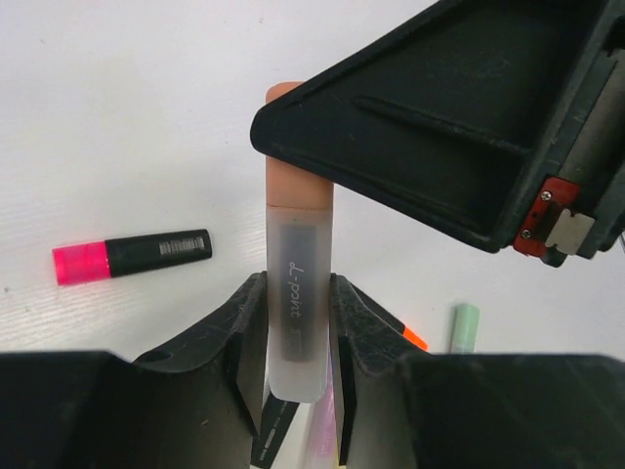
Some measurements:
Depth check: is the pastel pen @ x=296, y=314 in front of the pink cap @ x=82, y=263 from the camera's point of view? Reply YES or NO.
YES
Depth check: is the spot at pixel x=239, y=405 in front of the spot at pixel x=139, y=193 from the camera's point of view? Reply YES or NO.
YES
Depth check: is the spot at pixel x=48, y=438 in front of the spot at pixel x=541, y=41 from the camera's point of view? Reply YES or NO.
YES
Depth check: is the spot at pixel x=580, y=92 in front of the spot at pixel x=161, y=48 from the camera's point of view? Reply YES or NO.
YES
